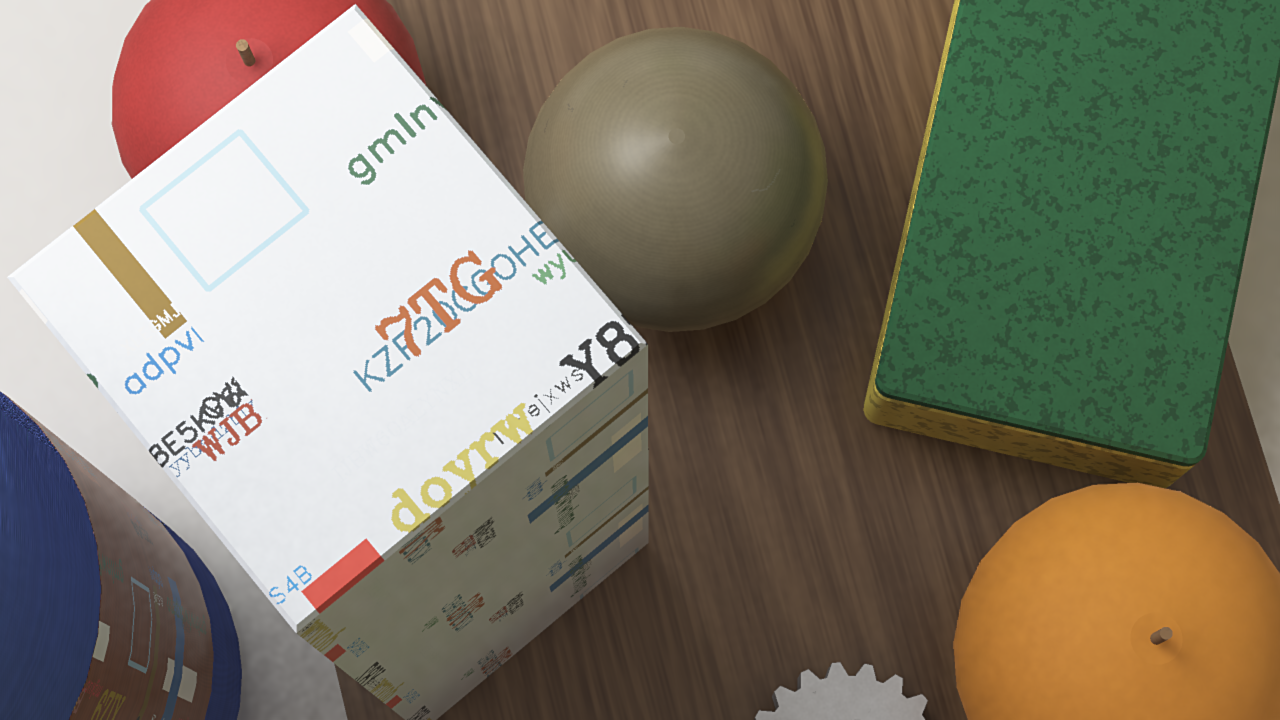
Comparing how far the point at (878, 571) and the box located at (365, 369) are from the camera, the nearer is the box located at (365, 369).
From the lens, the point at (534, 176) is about 56.4 cm away.
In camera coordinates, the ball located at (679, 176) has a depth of 54.4 cm.
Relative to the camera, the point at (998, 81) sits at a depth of 57.8 cm.
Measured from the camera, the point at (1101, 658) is 52.4 cm away.
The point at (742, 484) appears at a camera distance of 59.8 cm.
